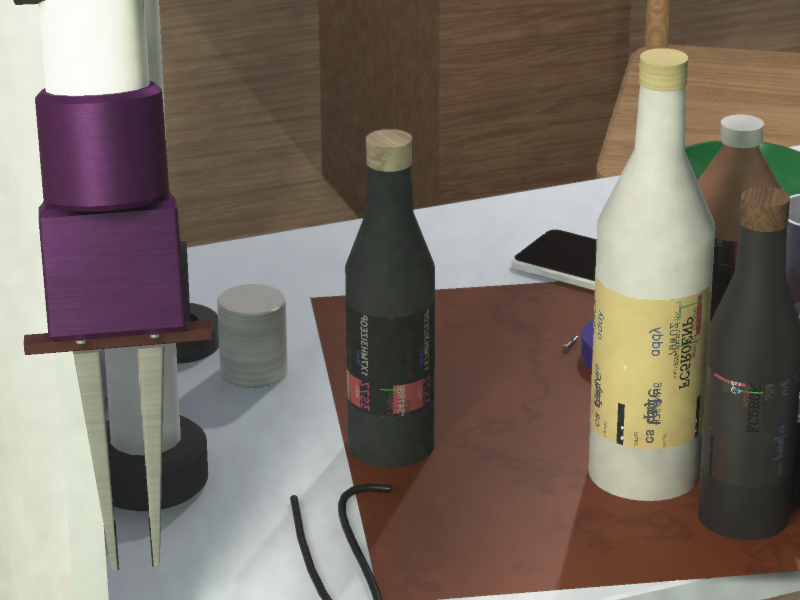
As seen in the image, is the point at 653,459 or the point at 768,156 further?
the point at 768,156

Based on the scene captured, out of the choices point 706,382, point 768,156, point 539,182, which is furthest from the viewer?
point 539,182

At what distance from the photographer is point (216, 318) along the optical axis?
1848 millimetres

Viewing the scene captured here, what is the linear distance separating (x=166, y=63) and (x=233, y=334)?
2.564 m

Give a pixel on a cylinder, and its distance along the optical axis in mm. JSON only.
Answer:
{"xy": [252, 335], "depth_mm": 1771}

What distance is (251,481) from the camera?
1676mm

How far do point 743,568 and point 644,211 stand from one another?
0.236 metres

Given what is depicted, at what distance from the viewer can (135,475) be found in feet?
5.334

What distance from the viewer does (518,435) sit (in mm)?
1729

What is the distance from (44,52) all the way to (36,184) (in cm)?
17.8

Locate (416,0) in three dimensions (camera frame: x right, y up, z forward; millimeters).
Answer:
(22, 402, 3328)

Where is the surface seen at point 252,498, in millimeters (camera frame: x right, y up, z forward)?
(-99, -133, 1656)

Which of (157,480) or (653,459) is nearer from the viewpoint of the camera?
(157,480)

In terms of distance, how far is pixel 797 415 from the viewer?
5.218 feet

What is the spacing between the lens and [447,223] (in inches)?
80.27

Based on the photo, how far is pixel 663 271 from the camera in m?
1.574

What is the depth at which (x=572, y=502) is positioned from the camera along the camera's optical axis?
5.412 feet

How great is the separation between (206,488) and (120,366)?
113 mm
